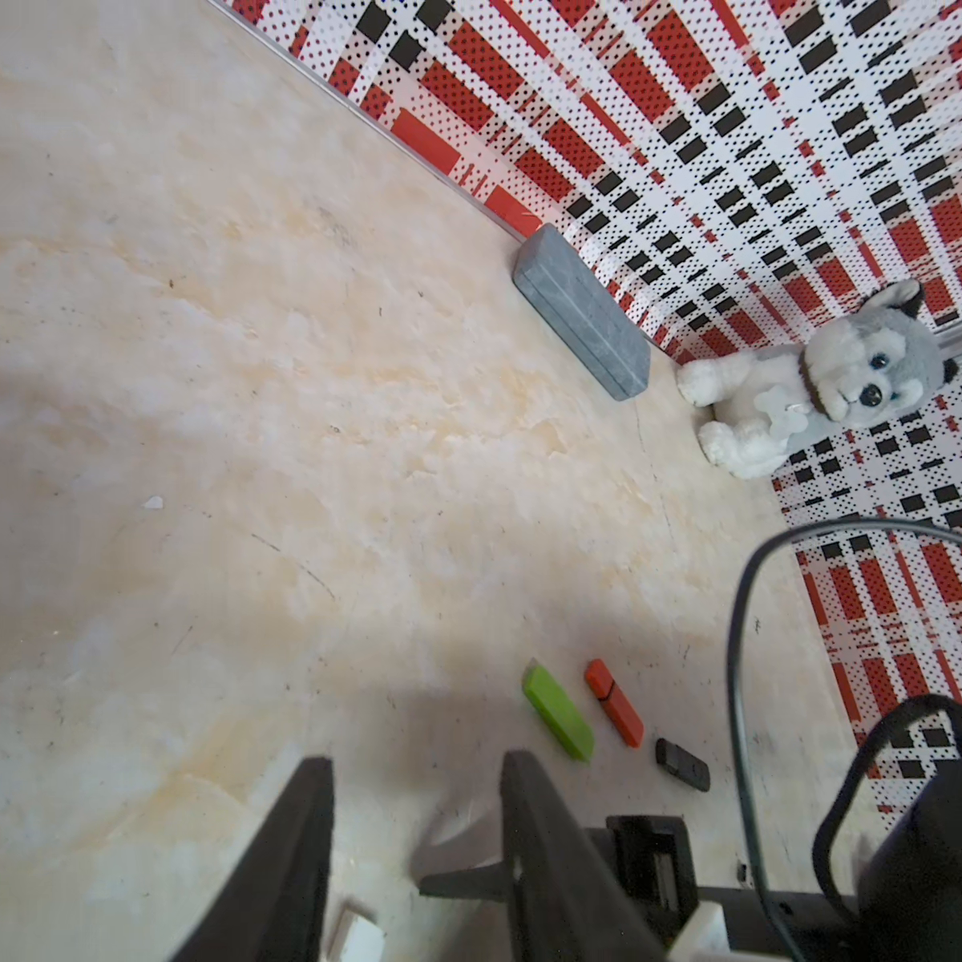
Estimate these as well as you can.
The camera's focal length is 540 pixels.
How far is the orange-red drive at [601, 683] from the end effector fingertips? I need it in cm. about 29.3 centimeters
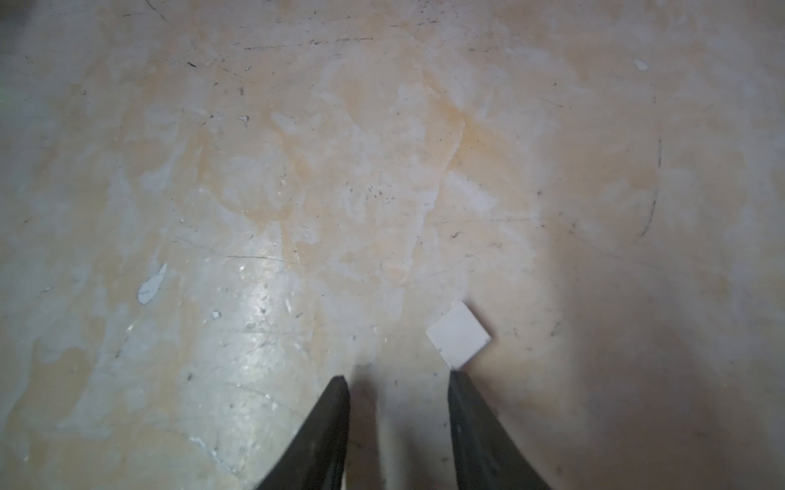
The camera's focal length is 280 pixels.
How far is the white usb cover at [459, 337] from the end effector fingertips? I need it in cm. about 3.0 centimeters
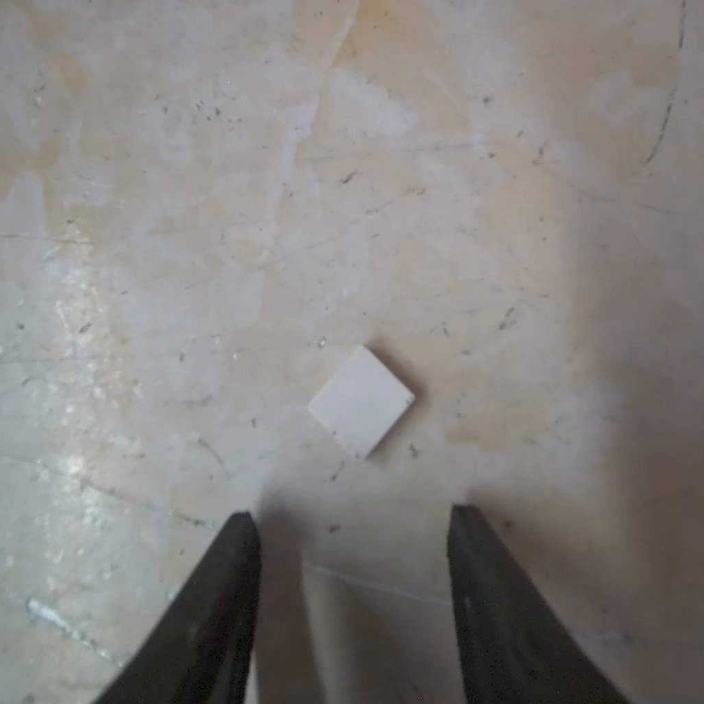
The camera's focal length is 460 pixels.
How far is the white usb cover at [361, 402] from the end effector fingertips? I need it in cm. about 2.8 centimeters
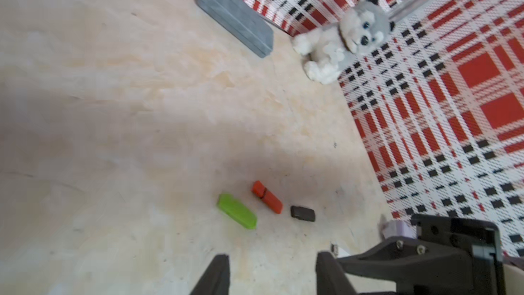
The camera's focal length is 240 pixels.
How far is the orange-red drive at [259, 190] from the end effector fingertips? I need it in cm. about 24.8 centimeters
